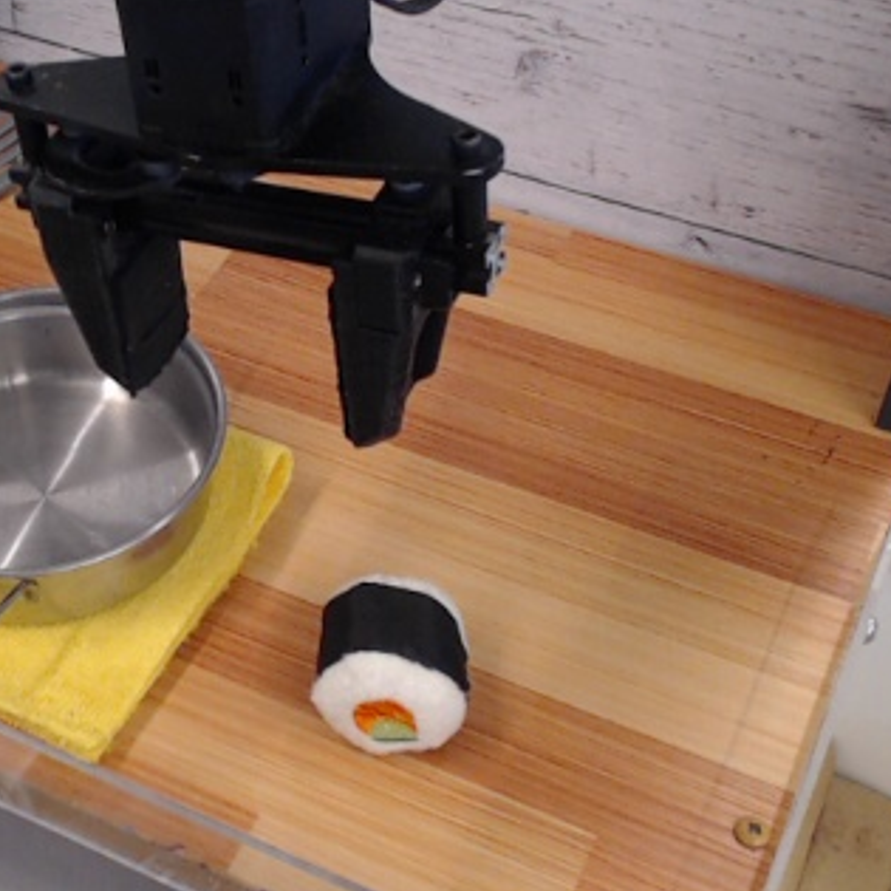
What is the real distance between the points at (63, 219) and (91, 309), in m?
0.022
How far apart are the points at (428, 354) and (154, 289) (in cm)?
5.9
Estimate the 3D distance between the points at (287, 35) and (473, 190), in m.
0.042
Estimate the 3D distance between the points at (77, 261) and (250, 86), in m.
0.061
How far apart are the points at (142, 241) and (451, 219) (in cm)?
7.6
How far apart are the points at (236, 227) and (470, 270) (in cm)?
4.7
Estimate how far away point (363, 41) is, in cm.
32.6
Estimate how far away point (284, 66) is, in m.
0.297
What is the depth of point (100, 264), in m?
0.335
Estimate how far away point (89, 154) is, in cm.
33.1
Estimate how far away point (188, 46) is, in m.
0.294
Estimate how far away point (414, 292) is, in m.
0.307
